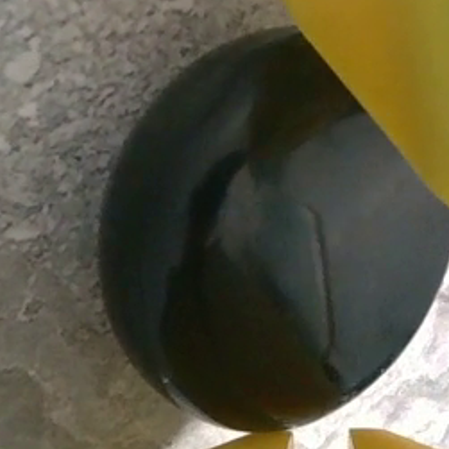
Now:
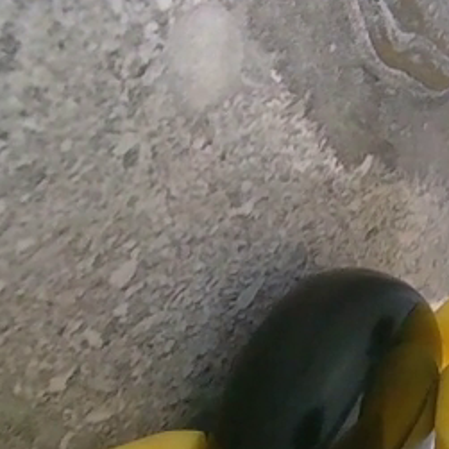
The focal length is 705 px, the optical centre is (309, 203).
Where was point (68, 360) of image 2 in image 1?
out of view
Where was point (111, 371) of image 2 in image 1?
[29, 182]
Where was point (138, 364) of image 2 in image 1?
[65, 178]
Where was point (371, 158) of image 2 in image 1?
out of view
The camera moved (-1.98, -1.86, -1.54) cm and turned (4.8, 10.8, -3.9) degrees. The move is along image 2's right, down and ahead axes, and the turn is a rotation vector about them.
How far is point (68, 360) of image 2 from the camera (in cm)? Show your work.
In image 1: out of view, so can't triangulate
Depth ≈ 7.8 cm
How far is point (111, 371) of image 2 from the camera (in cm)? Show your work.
In image 1: (29, 182)
Lens distortion: small
With the camera's turn undone = (29, 182) rotated by (-4.8, -10.8, 3.9) degrees = (-139, 216)
Parallax in x = -139 - 111 = -250 px
Pixels from centre = -139 - 309 = -448 px
Depth = (focal length * move right - pixels from centre * move ahead) / parallax = (705 * (-1.98) - (-448) * (-1.54)) / (-250) = (-1395.9 - 689.92) / (-250) = -2085.82 / (-250) = 8.3 cm
